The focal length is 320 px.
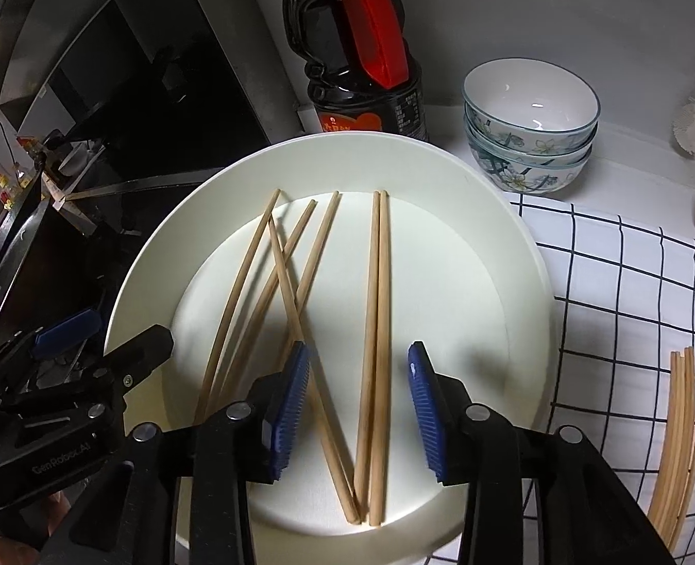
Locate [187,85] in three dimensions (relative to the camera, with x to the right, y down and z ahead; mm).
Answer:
(-177, -213, 265)

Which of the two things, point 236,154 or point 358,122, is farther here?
point 236,154

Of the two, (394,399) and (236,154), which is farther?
(236,154)

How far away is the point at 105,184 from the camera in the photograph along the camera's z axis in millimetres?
565

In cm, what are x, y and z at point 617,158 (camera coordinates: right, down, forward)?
(30.2, -13.9, 23.9)

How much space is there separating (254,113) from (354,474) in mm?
332

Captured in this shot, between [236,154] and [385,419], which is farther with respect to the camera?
[236,154]

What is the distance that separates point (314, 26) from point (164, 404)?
30.9 centimetres

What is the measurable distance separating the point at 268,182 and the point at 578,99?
0.273 m

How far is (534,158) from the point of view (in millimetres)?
189

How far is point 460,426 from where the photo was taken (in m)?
0.072

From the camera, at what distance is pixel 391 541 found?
112mm

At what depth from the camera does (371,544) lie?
0.380 ft

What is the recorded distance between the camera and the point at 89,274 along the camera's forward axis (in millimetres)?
283

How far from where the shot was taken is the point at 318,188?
26.7cm

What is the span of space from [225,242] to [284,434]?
23.8 centimetres

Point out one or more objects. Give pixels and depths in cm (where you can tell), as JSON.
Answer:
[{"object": "soy sauce bottle", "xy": [351, 47], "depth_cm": 19.1}, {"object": "white plate", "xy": [511, 258], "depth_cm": 16.2}, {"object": "checked cloth", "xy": [640, 289]}]

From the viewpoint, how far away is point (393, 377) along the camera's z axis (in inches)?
7.24
